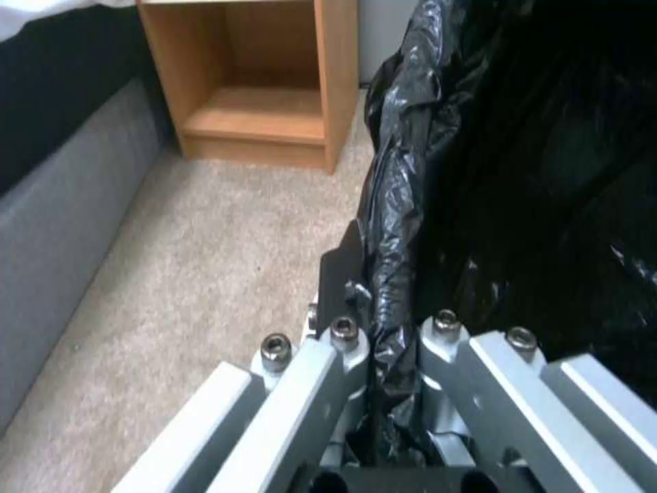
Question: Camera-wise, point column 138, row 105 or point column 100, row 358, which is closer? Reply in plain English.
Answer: It's point column 100, row 358.

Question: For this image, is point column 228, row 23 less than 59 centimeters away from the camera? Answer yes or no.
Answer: No

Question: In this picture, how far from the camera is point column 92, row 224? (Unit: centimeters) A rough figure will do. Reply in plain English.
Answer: That's 59 centimeters.

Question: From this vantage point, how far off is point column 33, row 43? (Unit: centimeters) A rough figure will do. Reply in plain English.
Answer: Depth: 47 centimeters.

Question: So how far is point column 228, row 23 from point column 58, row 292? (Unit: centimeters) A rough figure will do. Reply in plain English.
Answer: Estimated: 69 centimeters.

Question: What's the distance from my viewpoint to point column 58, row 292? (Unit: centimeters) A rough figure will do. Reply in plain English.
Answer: Looks like 52 centimeters.

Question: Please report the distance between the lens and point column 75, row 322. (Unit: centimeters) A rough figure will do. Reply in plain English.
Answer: Close to 55 centimeters.

